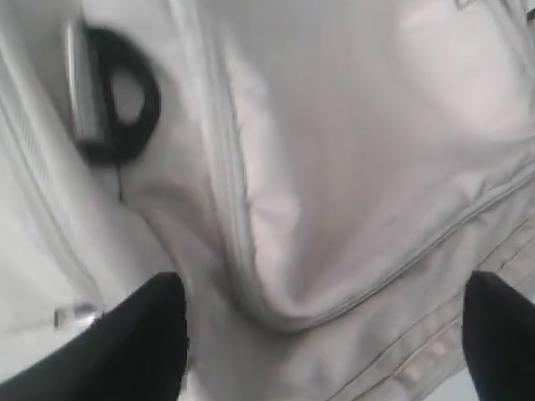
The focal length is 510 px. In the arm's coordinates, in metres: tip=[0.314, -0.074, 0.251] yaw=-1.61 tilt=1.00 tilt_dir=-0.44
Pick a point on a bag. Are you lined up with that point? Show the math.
Bag: at (380, 127)
Going straight down, the gripper lands at: (194, 366)
Gap right in the image ≈ 0.128 m
Gap up in the image ≈ 0.176 m
Image right, in the arm's axes = (cos(yaw), sin(yaw)) = (cos(-1.61), sin(-1.61)) = (-0.039, -0.999)
Image up, in the arm's axes = (-sin(yaw), cos(yaw)) = (0.999, -0.039)
Move = gap right × image right + gap up × image up = 0.128 × (-0.039, -0.999) + 0.176 × (0.999, -0.039) = (0.171, -0.135) m
New position = tip + move = (0.314, -0.074) + (0.171, -0.135) = (0.485, -0.209) m
Length of the move = √(0.171² + (-0.135)²) = 0.218 m
Lined up (within 0.02 m)? 0.218 ≥ 0.02, so no
